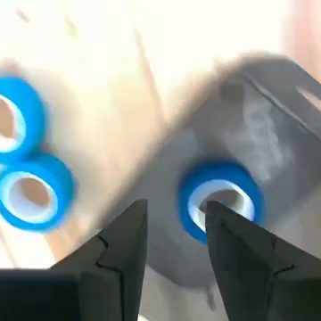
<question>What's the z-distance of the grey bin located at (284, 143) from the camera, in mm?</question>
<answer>220 millimeters</answer>
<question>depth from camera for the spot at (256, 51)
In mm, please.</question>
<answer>200 millimeters</answer>
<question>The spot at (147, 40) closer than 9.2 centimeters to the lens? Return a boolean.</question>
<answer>False</answer>
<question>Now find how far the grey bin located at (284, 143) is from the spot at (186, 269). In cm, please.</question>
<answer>13.7 centimeters</answer>
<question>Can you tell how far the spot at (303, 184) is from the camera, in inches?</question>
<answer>9.1 inches</answer>
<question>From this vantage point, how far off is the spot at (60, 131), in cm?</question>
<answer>22.6 centimeters</answer>
